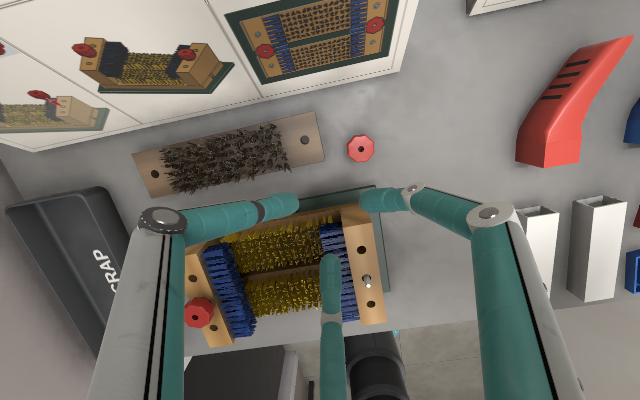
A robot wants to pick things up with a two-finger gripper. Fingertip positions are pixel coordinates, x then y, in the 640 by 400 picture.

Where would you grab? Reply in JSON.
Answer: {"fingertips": [[343, 163], [376, 129]]}

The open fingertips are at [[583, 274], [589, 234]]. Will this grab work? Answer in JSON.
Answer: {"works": false, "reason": "too_narrow"}

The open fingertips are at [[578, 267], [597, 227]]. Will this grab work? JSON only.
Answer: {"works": false, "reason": "too_narrow"}

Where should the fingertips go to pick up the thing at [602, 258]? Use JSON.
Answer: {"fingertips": [[553, 246], [624, 233]]}

